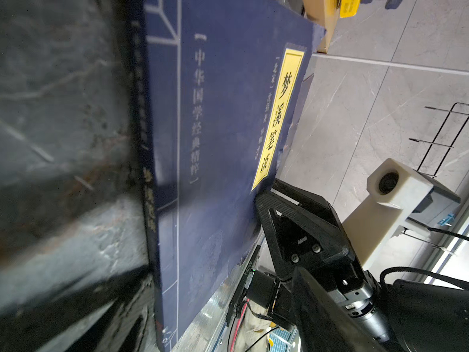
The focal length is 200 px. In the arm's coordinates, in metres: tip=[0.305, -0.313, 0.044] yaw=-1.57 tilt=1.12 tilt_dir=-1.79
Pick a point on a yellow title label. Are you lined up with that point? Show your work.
Yellow title label: at (293, 56)
Spot straight below the gripper: (182, 262)
Offset right in the picture ≈ 0.096 m
Offset up in the picture ≈ 0.075 m
Picture right, in the arm's axes = (cos(yaw), sin(yaw)) = (cos(-1.57), sin(-1.57)) = (0.001, -1.000)
Picture up, in the arm's axes = (-sin(yaw), cos(yaw)) = (1.000, 0.001)
Move = offset right · picture right + offset up · picture up = 0.096 · (0.001, -1.000) + 0.075 · (1.000, 0.001) = (0.075, -0.096) m
New position = tip + move = (0.305, -0.313) + (0.075, -0.096) = (0.380, -0.409) m
Length of the move = √(0.075² + (-0.096)²) = 0.122 m
Lined up (within 0.02 m)? 0.122 ≥ 0.02, so no
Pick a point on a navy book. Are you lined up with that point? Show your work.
Navy book: at (220, 57)
Spot straight below the gripper: (182, 262)
Offset right in the picture ≈ 0.028 m
Offset up in the picture ≈ 0.084 m
Picture right, in the arm's axes = (cos(yaw), sin(yaw)) = (cos(-1.57), sin(-1.57)) = (0.001, -1.000)
Picture up, in the arm's axes = (-sin(yaw), cos(yaw)) = (1.000, 0.001)
Move = offset right · picture right + offset up · picture up = 0.028 · (0.001, -1.000) + 0.084 · (1.000, 0.001) = (0.084, -0.028) m
New position = tip + move = (0.305, -0.313) + (0.084, -0.028) = (0.389, -0.341) m
Length of the move = √(0.084² + (-0.028)²) = 0.089 m
Lined up (within 0.02 m)? 0.089 ≥ 0.02, so no
